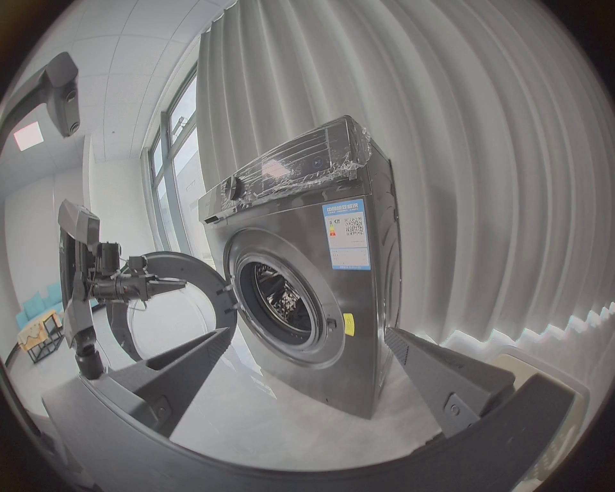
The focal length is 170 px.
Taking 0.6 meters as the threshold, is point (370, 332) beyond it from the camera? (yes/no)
no
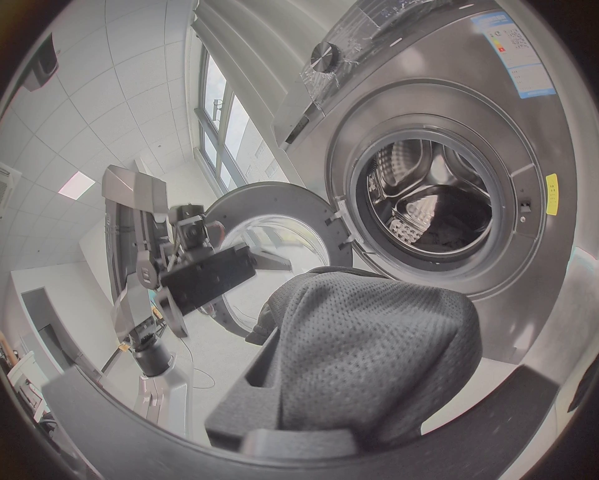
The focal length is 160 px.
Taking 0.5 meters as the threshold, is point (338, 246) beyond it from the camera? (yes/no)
no
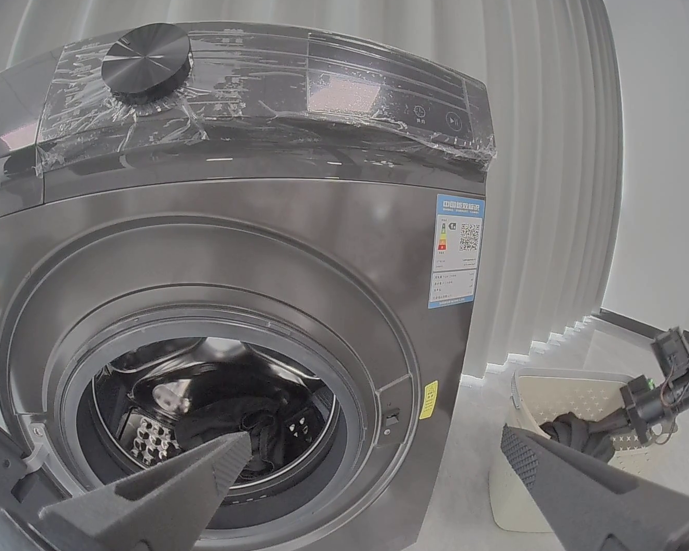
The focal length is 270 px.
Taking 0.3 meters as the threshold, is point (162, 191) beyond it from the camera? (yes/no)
no
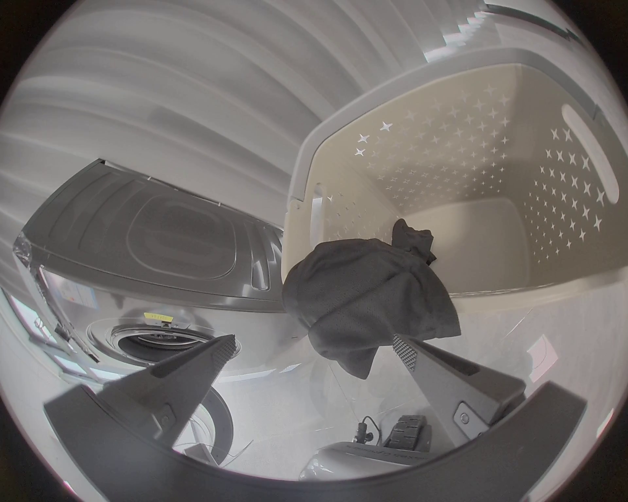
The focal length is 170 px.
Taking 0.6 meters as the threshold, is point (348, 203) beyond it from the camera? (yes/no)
no
